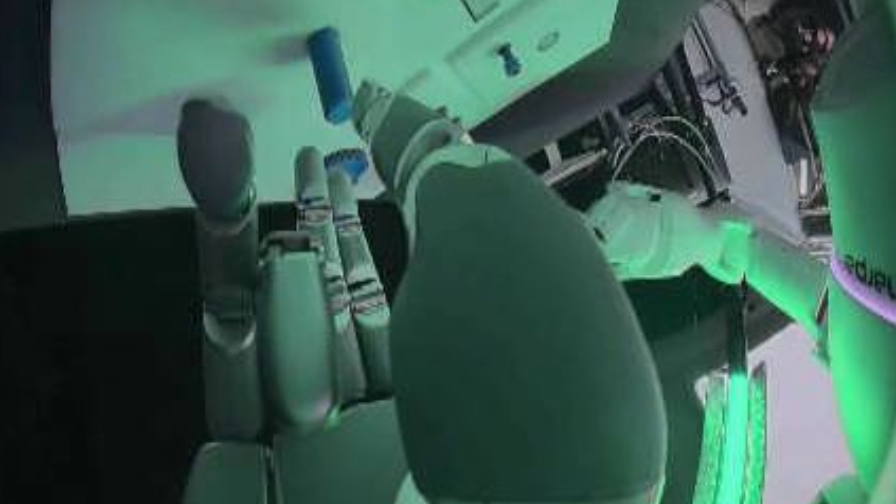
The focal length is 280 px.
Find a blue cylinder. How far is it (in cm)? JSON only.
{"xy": [325, 45], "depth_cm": 12.1}
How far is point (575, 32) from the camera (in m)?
0.22
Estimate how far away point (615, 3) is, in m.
0.20
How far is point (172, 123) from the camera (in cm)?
11.8
